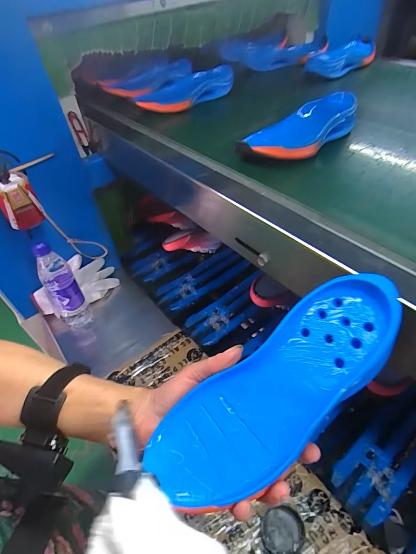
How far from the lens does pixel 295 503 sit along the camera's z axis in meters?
0.473

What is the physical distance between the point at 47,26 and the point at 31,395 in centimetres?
59.1

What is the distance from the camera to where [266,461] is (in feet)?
0.785

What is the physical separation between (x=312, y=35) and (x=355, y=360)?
101.0 cm

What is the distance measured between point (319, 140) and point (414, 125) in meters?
0.194

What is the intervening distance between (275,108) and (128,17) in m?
0.343

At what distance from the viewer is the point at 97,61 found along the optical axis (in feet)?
2.185

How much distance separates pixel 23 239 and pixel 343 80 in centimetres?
79.4

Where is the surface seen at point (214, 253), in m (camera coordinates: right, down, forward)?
(0.018, -0.070, 0.920)

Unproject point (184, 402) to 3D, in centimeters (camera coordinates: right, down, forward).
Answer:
(-2.1, 11.0, 27.5)

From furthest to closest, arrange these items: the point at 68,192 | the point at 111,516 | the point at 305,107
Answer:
the point at 68,192
the point at 305,107
the point at 111,516

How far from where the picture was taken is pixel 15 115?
0.627 metres

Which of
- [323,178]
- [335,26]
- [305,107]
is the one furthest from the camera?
[335,26]

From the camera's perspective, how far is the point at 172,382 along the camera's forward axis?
0.966ft

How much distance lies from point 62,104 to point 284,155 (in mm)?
473

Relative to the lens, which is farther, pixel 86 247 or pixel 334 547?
pixel 86 247

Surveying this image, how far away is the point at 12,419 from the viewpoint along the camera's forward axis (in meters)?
0.306

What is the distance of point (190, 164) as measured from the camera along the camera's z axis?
467 millimetres

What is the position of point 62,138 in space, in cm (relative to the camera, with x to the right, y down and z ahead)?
(-30.0, -28.8, 65.0)

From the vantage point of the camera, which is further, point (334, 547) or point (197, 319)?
point (197, 319)

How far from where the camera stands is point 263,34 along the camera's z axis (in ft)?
2.830

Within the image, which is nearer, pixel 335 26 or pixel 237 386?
pixel 237 386

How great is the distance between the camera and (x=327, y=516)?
46.2 centimetres
